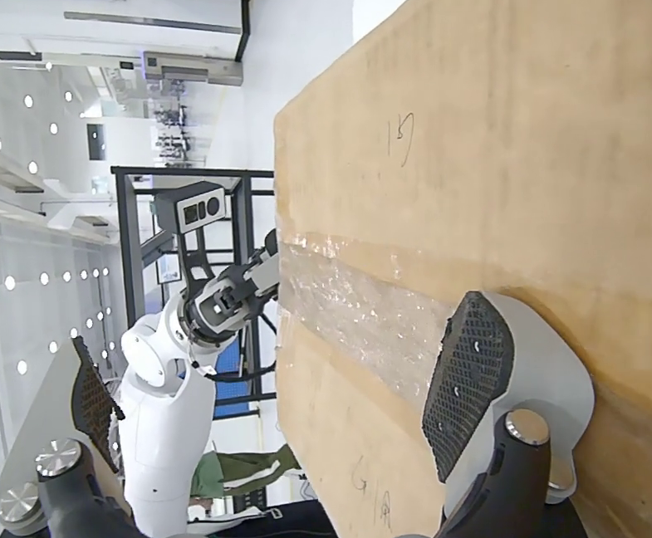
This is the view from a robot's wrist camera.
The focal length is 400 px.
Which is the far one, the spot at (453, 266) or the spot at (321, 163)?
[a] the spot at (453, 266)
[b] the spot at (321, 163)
b
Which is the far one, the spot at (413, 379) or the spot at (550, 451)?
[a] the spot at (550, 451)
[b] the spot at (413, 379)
b
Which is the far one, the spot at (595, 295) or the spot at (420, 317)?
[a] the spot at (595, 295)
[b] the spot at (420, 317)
b
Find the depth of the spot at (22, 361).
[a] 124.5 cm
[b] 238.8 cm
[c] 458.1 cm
c
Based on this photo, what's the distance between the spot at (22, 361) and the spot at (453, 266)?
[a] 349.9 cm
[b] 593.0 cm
b
